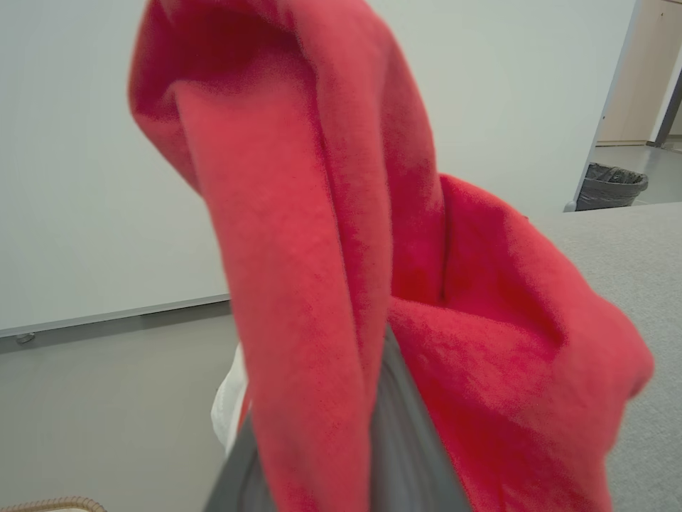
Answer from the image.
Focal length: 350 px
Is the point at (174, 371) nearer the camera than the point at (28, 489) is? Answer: No.
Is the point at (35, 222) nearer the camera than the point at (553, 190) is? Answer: Yes.
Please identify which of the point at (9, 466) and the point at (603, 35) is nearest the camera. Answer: point at (9, 466)
